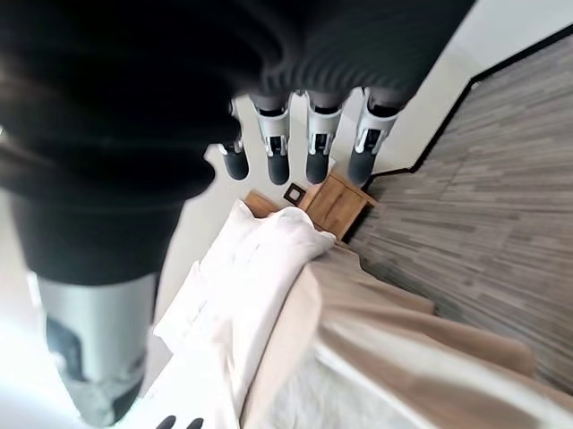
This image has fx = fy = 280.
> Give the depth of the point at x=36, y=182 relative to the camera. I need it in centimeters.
5.0cm
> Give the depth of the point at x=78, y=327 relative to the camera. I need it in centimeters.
6.0cm
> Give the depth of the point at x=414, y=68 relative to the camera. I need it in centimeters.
7.7cm
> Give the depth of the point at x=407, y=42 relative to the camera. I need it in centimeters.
6.9cm
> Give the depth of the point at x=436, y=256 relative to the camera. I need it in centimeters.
107.9cm
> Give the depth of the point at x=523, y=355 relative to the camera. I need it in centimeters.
46.7cm
